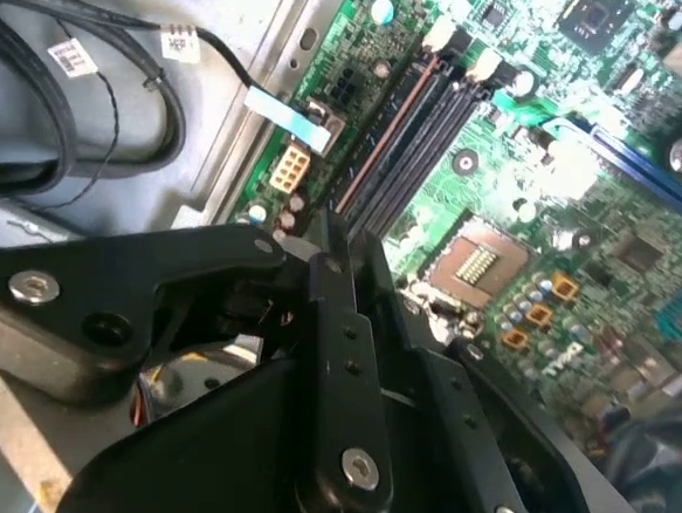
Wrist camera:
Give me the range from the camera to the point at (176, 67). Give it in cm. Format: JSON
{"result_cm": 19.5}
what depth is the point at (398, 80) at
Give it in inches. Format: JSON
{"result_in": 7.1}
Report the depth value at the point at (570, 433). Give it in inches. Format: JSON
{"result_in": 10.9}
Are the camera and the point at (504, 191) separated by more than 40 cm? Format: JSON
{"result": false}
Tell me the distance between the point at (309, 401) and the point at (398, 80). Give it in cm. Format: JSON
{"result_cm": 14.5}
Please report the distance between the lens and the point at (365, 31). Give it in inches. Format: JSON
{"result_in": 7.1}
